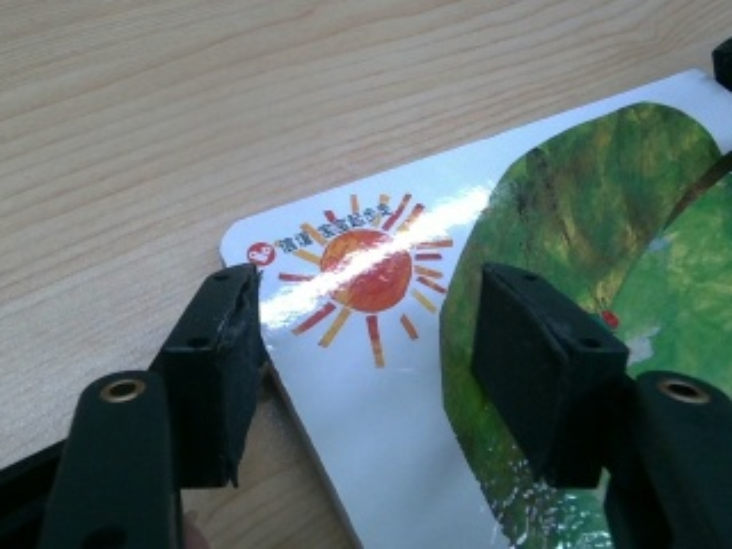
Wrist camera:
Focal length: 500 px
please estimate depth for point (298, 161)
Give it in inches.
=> 5.9 in
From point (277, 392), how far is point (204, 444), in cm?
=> 2.6 cm
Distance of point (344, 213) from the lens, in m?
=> 0.121 m
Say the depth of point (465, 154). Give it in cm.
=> 14.4 cm
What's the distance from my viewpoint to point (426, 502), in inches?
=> 3.3 in
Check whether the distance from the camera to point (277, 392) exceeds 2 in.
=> yes
